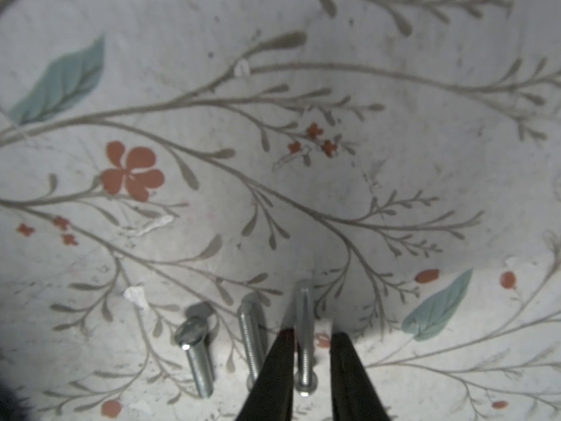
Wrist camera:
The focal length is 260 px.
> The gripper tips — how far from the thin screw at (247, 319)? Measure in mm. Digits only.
27
